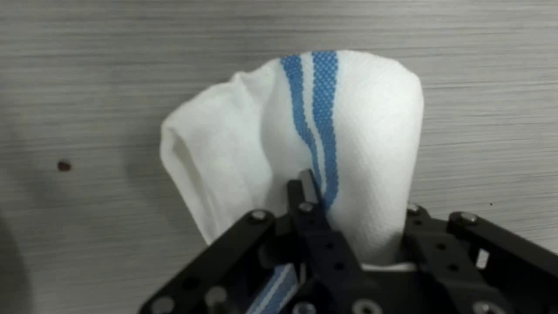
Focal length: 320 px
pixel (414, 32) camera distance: 159 mm.
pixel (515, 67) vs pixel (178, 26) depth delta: 32 mm.
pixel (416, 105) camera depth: 121 mm.
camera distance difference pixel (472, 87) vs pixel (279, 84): 38 mm.
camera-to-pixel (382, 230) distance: 114 mm.
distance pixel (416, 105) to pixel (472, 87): 78 mm.
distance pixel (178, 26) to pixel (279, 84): 53 mm.
